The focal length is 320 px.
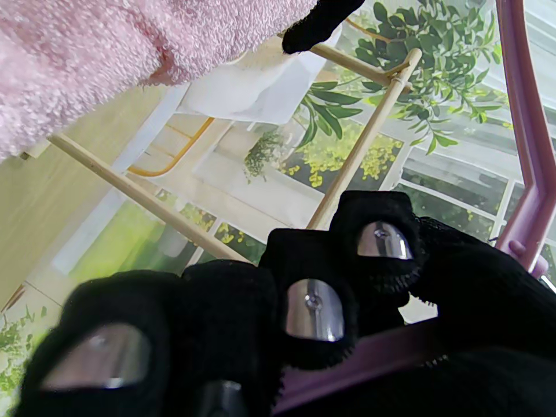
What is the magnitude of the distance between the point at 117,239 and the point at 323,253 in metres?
0.572

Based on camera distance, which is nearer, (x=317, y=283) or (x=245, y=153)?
(x=317, y=283)

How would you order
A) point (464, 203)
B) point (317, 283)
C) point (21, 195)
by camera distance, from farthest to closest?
point (464, 203) > point (21, 195) > point (317, 283)

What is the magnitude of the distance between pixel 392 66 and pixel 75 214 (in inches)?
26.35

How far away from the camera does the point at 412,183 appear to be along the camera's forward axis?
557mm

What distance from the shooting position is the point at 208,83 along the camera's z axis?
667 mm

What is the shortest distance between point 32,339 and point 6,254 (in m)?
0.153

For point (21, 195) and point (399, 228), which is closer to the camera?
point (399, 228)

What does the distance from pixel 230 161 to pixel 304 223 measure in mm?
184

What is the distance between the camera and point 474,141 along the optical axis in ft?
1.914

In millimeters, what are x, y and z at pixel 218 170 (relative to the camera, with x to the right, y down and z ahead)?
(-109, -70, 595)

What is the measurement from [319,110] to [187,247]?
36.0 centimetres

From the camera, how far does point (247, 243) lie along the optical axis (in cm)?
54.8

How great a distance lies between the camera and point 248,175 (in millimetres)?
587

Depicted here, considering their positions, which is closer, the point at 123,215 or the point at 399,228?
the point at 399,228

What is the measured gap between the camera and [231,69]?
2.208 feet

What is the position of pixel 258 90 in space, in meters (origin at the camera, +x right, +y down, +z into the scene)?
(-0.039, -0.245, 0.659)

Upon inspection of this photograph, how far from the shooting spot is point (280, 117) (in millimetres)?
627

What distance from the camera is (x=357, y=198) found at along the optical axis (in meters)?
0.084

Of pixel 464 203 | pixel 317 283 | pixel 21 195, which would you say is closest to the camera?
pixel 317 283

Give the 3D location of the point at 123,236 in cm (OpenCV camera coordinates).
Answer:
(-27.1, 4.8, 56.8)

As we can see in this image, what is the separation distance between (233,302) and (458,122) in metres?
0.682

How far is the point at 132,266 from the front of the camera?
546mm
